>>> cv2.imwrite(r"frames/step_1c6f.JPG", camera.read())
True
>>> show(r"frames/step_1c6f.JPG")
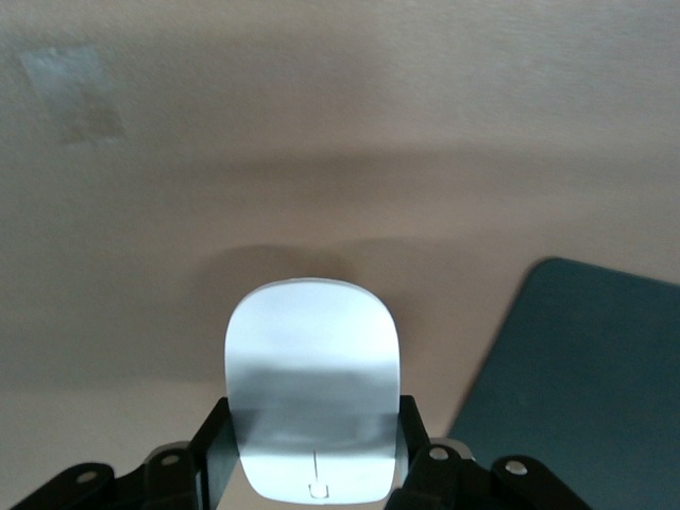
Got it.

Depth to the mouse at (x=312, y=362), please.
Around 13.5 cm

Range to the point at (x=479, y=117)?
Around 14.9 cm

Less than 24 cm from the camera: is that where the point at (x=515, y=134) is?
Yes

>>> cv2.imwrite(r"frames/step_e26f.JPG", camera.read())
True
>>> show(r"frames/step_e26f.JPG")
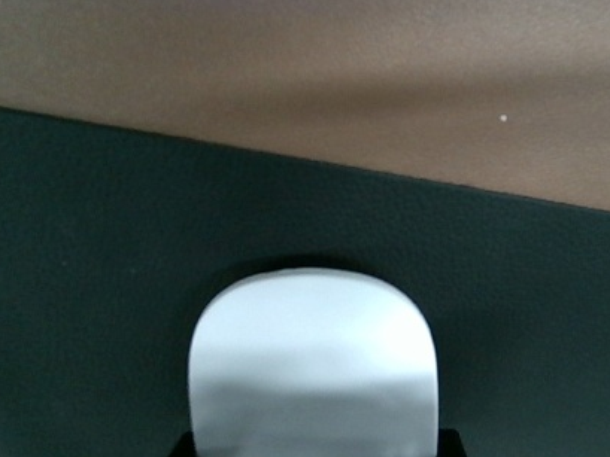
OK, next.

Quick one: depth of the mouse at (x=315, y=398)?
Around 13.6 cm

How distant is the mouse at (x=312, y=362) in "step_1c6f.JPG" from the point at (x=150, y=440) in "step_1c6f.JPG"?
Around 12.9 cm

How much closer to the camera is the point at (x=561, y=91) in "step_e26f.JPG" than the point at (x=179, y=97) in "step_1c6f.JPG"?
2.1 cm

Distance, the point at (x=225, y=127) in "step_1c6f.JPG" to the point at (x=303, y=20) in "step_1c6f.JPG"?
Around 4.4 cm

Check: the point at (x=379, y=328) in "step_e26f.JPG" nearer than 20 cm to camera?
Yes

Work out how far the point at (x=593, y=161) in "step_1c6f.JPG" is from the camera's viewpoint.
Around 15.8 cm

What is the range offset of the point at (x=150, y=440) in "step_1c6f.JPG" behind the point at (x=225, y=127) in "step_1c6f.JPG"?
Around 6.4 cm

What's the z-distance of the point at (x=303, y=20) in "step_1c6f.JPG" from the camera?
Around 13.2 cm

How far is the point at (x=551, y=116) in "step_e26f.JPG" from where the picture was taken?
Around 12.1 cm

